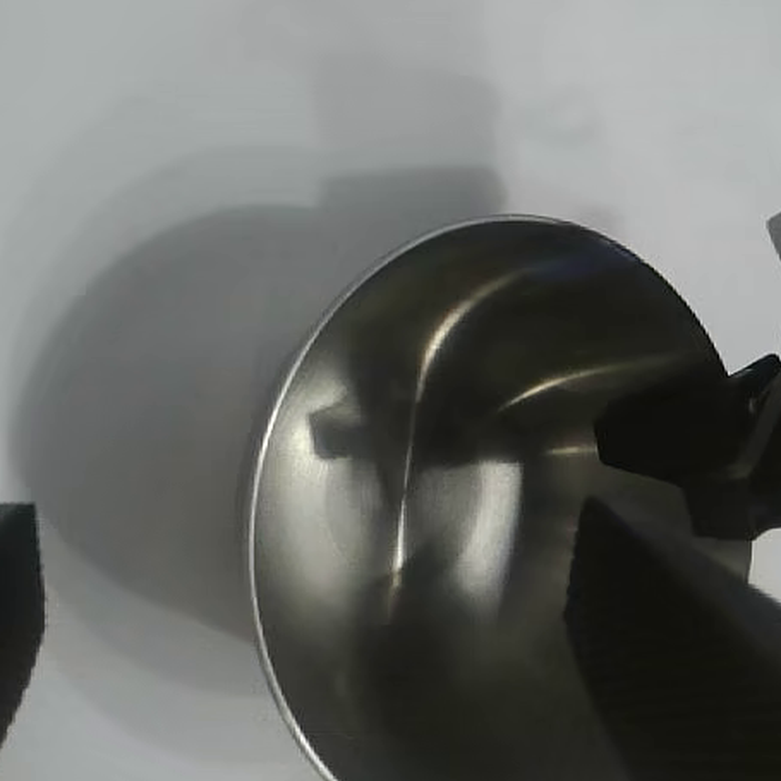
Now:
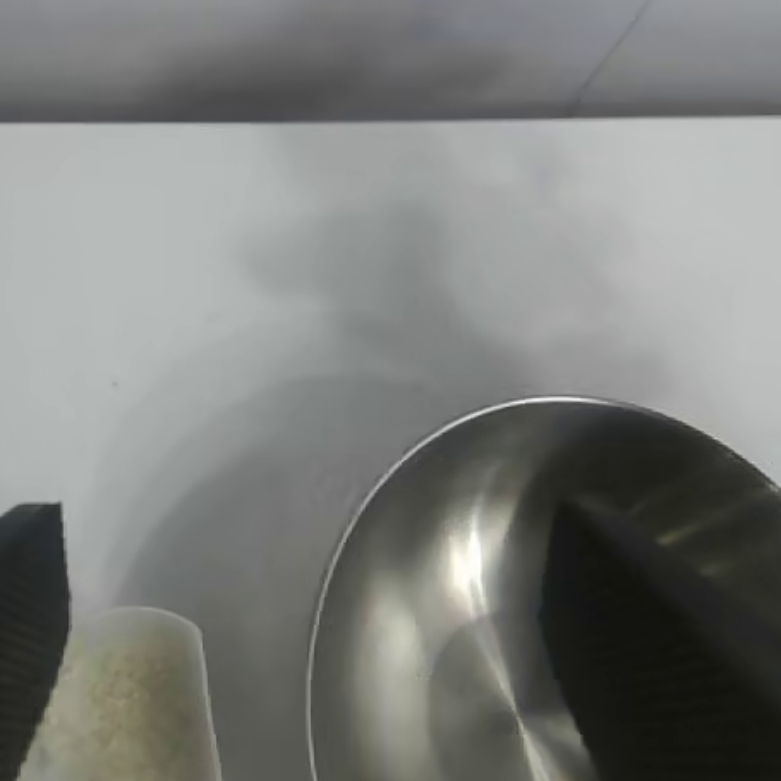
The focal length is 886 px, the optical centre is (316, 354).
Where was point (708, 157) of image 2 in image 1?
out of view
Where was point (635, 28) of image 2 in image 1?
out of view
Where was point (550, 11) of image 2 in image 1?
out of view
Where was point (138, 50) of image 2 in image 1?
out of view
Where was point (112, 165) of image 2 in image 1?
out of view
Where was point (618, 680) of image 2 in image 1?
on the gripper
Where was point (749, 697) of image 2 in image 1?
on the gripper
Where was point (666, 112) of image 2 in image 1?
out of view
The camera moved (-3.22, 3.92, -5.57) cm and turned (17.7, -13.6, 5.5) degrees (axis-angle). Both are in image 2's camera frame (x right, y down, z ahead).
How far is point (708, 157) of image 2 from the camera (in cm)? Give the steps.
Same point in image 1: out of view, so can't triangulate
Depth: about 49.6 cm
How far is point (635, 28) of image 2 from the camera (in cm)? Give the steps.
Same point in image 1: out of view, so can't triangulate
Depth: about 53.0 cm
